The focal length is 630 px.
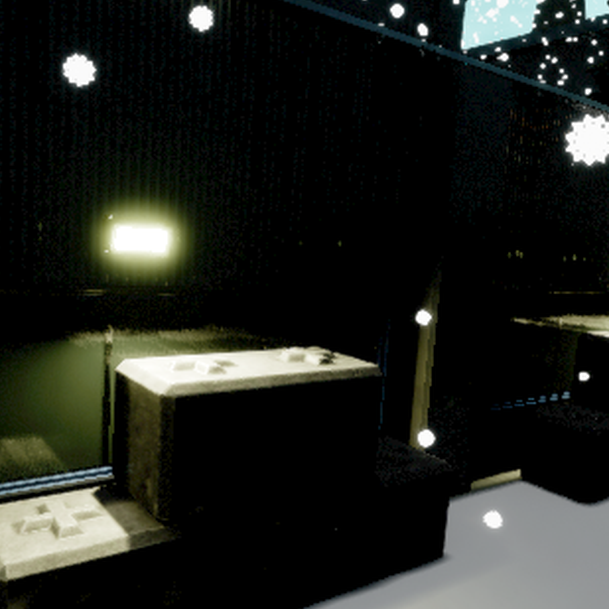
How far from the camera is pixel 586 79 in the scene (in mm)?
35372

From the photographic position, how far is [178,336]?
5.57 m

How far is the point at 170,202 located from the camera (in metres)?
5.24

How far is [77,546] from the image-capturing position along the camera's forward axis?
3.96m

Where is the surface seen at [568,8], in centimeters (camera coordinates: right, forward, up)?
(1805, 4317, 2011)

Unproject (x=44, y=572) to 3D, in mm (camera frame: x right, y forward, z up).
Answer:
(-1559, 3782, -1615)

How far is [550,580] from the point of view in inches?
225

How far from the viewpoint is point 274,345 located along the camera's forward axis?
6.18 m

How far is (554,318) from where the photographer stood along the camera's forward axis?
8955 millimetres

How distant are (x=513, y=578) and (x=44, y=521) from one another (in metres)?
4.11

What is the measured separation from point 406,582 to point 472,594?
0.57m

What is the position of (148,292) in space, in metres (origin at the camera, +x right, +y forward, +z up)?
(-1.28, 5.23, 0.09)

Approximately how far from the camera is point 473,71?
6855 millimetres

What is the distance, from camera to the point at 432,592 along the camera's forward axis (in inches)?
213

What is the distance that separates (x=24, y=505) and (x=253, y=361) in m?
1.95
